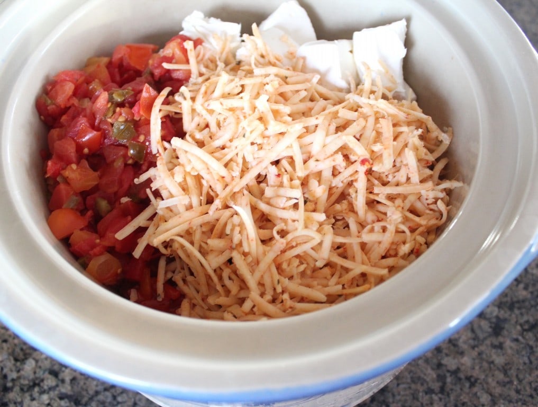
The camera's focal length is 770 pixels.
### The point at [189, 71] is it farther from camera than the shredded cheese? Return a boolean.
True

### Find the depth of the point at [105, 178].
~0.328 m.

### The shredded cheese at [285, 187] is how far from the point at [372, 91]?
~0.070 m.

